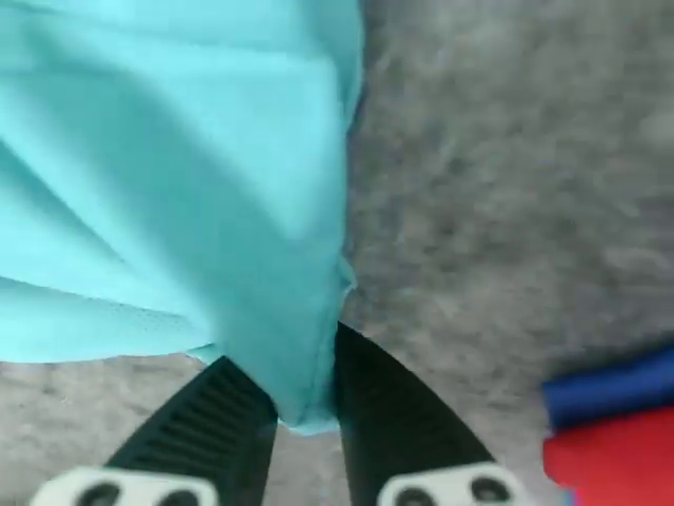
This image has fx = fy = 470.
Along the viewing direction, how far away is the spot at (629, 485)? The spot at (629, 485) appears at a camera distance of 120 millimeters.
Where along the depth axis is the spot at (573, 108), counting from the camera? Along the camera's viewing axis, the spot at (573, 108) is 104 millimeters out.
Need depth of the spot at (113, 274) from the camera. Relative to the camera, the spot at (113, 274) sits at a depth of 119 millimeters.
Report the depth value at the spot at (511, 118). Relative to the camera, the spot at (511, 118) sits at a depth of 107 millimeters.
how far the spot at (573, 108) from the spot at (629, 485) In the real scene, the spot at (573, 108) and the spot at (629, 485) are separated by 94 millimeters, point to point.
